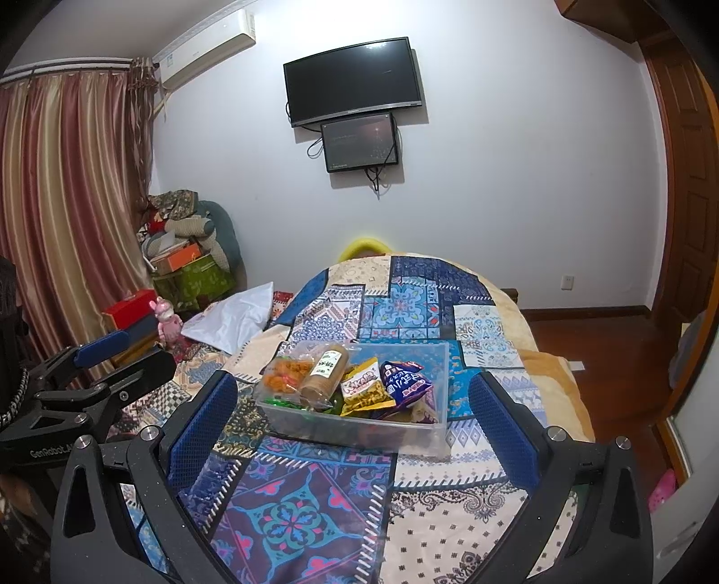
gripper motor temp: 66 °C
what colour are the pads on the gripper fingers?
Dark blue
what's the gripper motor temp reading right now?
66 °C
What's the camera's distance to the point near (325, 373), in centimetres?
Around 34 cm.
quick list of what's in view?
A patchwork-covered bed, a clear plastic bin with snacks and a bottle, a wall-mounted screen, an air conditioner, striped curtains, a pink toy and a wooden door.
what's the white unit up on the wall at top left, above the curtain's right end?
An air conditioner
